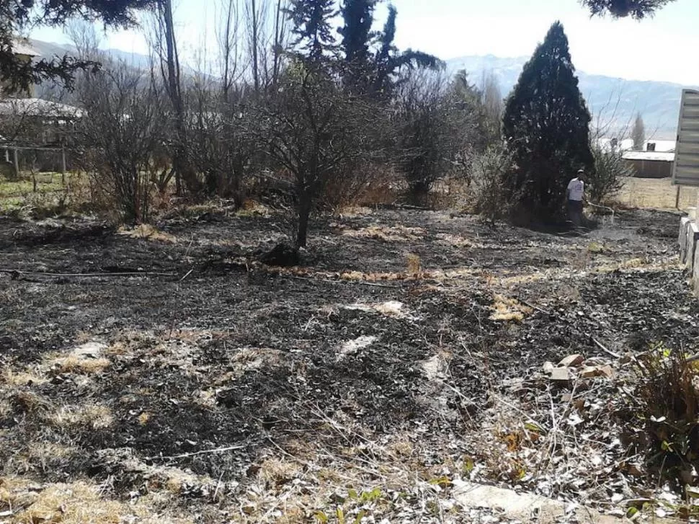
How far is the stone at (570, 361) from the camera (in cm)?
419.1
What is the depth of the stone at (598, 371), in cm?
387.7
